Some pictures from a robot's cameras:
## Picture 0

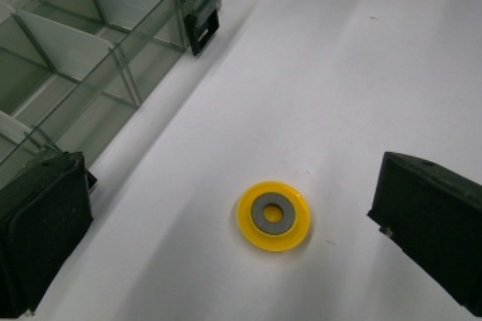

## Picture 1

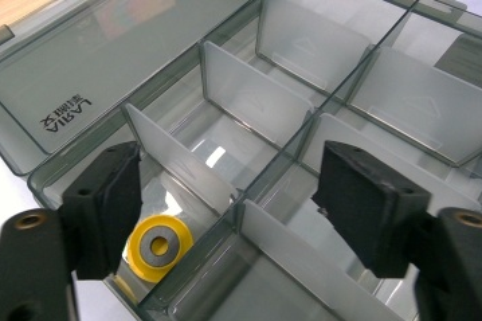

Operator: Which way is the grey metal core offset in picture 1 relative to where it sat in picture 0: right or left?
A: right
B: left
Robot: B
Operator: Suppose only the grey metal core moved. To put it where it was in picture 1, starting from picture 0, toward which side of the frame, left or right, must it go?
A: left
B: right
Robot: A
